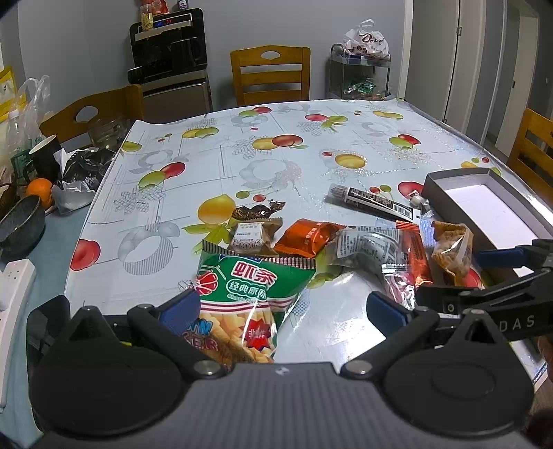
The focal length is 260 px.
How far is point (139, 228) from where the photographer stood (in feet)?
1.06

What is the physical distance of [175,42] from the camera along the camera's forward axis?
0.95 metres

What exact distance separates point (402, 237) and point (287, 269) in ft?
0.51

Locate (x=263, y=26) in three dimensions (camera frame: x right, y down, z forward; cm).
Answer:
(-9.7, -115.1, 110.3)

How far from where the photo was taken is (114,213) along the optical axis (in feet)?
1.15

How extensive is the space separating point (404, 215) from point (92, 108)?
2.914ft

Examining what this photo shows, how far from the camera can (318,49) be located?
4.136ft

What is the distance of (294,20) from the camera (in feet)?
3.62

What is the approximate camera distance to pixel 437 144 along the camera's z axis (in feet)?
1.63

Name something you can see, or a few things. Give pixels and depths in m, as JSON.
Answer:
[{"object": "green shrimp-chip bag", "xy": [254, 294], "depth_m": 0.167}]

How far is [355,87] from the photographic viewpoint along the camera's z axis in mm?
1340

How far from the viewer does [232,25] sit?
1.06 m

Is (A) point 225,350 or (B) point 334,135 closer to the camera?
(A) point 225,350

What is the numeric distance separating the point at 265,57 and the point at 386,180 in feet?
3.94

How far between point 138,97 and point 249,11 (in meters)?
0.98

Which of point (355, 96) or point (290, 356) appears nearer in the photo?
point (290, 356)

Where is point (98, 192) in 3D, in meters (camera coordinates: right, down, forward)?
(-0.321, -0.067, 0.365)

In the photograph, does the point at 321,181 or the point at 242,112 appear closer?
the point at 321,181
